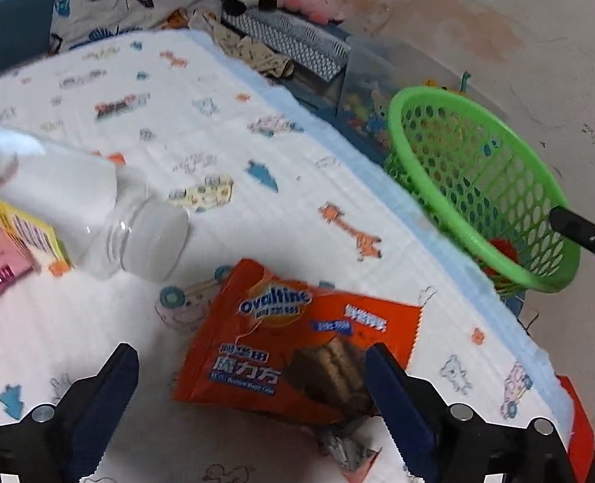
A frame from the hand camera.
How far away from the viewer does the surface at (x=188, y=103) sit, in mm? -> 264
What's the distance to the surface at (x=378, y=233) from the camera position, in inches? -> 9
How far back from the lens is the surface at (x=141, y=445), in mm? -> 110
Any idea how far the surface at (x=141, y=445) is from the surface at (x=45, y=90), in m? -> 0.34
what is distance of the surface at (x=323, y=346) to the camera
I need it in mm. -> 139
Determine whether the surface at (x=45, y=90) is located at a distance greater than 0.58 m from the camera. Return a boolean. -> false
